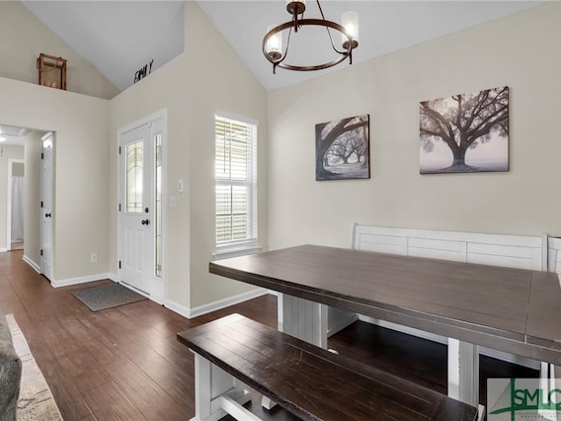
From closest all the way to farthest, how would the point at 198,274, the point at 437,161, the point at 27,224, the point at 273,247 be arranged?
the point at 437,161, the point at 198,274, the point at 273,247, the point at 27,224

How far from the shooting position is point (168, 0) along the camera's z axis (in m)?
3.40

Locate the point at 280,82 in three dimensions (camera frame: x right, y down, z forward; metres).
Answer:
(-0.01, -1.54, 3.76)

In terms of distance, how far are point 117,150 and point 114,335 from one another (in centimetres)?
271

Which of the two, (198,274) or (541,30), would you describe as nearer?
(541,30)

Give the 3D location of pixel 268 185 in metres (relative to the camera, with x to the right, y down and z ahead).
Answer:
(-0.16, -0.33, 4.03)

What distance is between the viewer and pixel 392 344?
2.65 m

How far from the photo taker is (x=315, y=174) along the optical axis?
3523 millimetres

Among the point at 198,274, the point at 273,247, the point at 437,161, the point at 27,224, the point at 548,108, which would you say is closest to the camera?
the point at 548,108

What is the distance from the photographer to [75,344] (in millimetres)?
2538

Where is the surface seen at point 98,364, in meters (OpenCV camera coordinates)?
(-1.34, 1.12, 2.25)

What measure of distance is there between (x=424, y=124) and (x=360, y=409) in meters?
2.39

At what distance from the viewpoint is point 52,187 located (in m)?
4.24

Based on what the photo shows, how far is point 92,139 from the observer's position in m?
4.46

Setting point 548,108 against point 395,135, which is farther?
point 395,135

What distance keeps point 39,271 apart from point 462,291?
597cm

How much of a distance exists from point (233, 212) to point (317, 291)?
2.38 metres

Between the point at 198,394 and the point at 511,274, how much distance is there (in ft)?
5.85

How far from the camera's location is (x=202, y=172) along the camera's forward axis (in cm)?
324

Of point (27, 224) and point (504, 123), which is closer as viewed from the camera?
point (504, 123)

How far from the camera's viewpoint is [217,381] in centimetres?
173

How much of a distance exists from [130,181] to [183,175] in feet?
4.49

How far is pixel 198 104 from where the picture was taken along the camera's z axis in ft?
10.3
